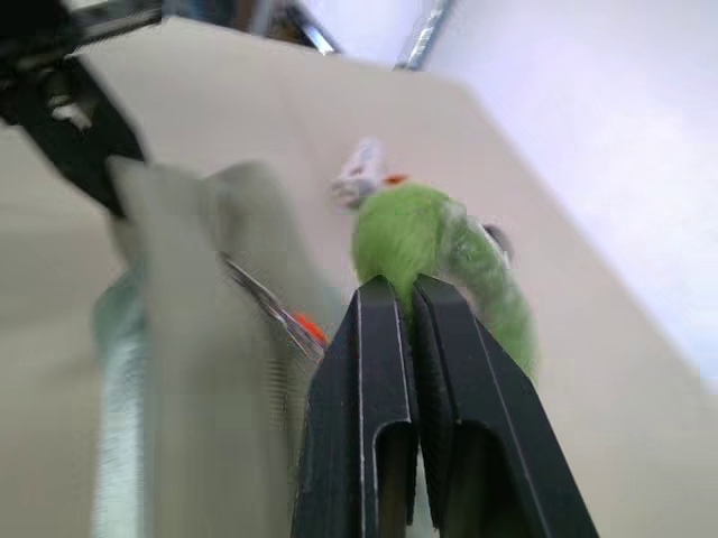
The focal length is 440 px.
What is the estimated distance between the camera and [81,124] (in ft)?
0.564

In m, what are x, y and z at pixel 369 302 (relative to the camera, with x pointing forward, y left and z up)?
(0.079, -0.003, -0.006)

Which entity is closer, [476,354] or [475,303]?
[476,354]

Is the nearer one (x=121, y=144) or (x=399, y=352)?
(x=399, y=352)

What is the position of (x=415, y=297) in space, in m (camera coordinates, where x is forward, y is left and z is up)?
(0.087, -0.012, -0.006)

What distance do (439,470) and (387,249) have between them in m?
0.051

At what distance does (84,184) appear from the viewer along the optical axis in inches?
6.65

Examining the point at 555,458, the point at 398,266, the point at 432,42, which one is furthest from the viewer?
the point at 432,42

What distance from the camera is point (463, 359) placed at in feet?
0.217

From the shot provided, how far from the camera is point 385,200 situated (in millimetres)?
109

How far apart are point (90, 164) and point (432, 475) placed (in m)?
0.168

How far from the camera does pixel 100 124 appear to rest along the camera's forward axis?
175mm

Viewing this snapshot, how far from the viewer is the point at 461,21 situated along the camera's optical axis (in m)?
0.941

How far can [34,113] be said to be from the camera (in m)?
0.164

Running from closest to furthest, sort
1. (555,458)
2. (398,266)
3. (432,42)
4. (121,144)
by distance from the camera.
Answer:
(555,458) → (398,266) → (121,144) → (432,42)

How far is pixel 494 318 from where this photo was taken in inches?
4.68

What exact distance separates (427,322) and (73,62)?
0.184 meters

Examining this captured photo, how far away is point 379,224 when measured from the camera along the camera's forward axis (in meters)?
0.108

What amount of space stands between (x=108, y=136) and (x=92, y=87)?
0.021 m

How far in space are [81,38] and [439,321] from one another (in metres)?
0.199

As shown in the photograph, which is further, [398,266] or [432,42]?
[432,42]

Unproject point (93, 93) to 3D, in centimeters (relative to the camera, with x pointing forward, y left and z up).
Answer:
(17.5, 10.4, 7.0)

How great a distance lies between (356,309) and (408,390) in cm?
1.9
